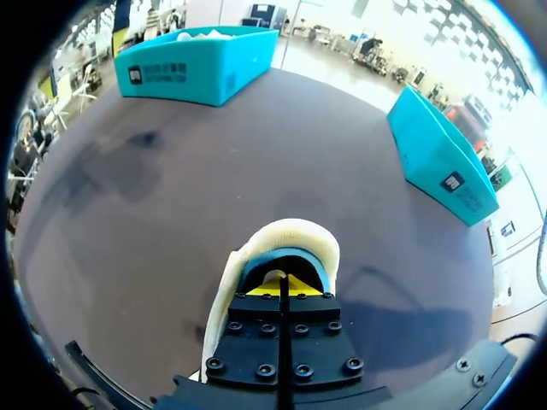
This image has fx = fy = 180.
Query: How far away does pixel (416, 270) sit from the point where this was shot? Use cm. Just the number.
Result: 22.5
Query: Tell me: pixel (275, 316) or pixel (170, 125), which is nearer the camera?
Result: pixel (275, 316)
Query: How far does the camera sit from pixel (184, 160)? Use cm. Just the number.
Result: 21.9
